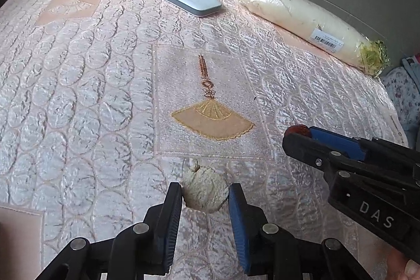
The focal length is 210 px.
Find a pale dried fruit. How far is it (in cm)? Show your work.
Position in the image: (205, 192)
Opposite edges: (194, 210), (211, 168)
Size in pixels = sqrt((211 - 194)**2 + (210 - 168)**2) = 45 px
Real size ~ 2.8 cm
Depth = focal length * real size / size in pixels = 210 * 2.8 / 45 = 13.1 cm
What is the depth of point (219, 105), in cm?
19.8
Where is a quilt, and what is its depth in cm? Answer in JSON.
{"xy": [71, 88], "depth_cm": 16.9}
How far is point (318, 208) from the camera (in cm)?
17.5
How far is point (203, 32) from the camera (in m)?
0.248
